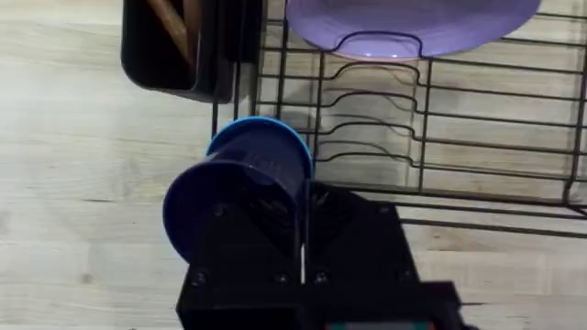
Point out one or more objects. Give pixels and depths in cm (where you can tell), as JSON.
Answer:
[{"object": "purple plate", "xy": [414, 22], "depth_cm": 29.3}, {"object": "rack", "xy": [477, 157], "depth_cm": 35.7}, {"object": "blue cup", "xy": [240, 187]}]

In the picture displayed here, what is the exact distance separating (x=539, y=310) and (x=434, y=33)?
0.32 m

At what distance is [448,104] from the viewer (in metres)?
0.35

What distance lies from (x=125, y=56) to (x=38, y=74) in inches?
7.93

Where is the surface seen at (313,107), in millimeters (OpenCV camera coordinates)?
(16, -55, 352)

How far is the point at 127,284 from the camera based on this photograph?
36.0cm

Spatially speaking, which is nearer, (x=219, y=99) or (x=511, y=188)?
(x=219, y=99)

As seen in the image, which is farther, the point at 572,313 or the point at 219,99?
the point at 572,313

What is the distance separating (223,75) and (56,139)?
0.692ft

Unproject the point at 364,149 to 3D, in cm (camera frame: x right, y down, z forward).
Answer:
(7.1, -1.1, 35.5)

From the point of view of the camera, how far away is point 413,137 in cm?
35.3

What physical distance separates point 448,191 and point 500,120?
9.1cm

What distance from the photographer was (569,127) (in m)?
0.36

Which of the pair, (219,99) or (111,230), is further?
(111,230)

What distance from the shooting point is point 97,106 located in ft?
1.15

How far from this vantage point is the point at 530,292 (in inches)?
14.43

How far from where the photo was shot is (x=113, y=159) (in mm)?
353

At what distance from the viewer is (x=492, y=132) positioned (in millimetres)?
356
